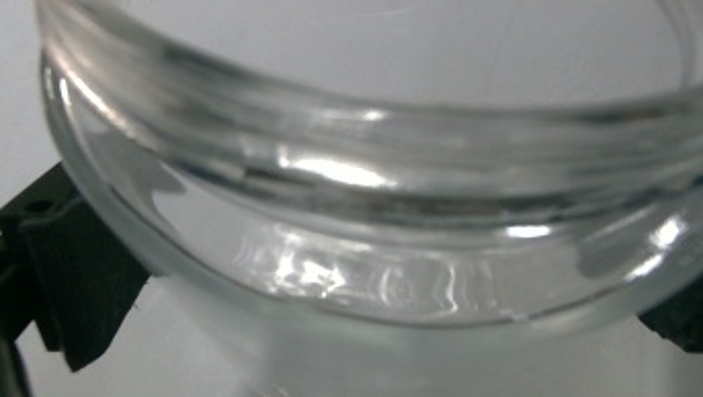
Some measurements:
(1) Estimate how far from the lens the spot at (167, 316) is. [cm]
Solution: 17.3cm, roughly.
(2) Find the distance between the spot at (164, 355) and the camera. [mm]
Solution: Roughly 165mm from the viewpoint.
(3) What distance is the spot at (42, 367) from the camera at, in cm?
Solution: The depth is 15.9cm.
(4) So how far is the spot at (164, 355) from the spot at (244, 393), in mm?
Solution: Close to 34mm.
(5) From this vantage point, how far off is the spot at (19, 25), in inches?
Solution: Estimated at 9.9in.
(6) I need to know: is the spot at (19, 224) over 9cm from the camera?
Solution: nope
